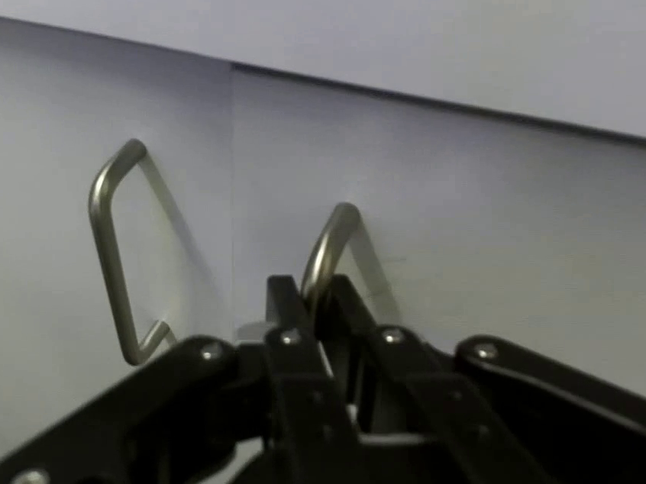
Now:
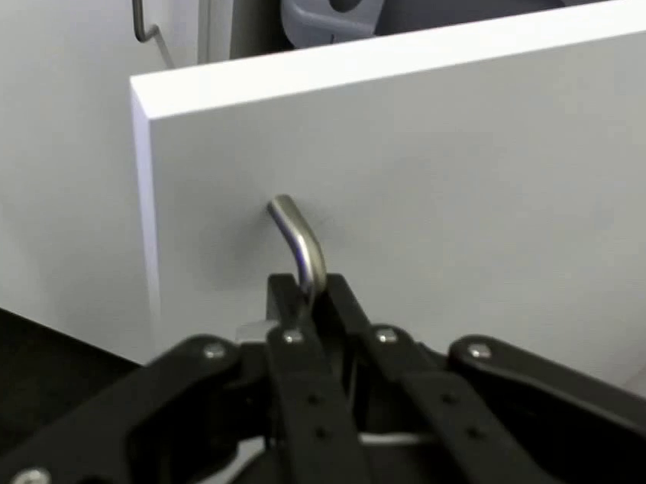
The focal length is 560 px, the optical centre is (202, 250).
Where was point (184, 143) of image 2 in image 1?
out of view
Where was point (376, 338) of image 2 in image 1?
on the gripper
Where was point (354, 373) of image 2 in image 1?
on the gripper
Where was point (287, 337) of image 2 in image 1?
on the gripper
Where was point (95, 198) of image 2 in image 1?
hidden
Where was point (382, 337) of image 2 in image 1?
on the gripper
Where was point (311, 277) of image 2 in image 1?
moved
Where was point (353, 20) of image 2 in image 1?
hidden
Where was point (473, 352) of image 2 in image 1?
on the gripper
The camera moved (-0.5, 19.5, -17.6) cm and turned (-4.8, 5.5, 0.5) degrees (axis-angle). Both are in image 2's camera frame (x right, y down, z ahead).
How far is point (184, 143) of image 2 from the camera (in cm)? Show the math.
Same point in image 1: out of view, so can't triangulate
Depth ≈ 13.2 cm
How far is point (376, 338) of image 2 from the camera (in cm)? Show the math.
Same point in image 1: it moves with the camera, so can't triangulate
Depth ≈ 12.6 cm
